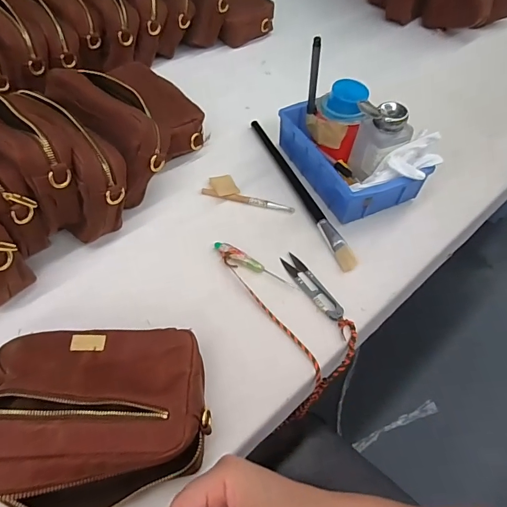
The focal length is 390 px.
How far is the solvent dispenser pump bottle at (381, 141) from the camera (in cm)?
51.8
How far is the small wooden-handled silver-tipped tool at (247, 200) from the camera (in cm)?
53.3
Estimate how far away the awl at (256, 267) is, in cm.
46.8
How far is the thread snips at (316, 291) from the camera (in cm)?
45.4
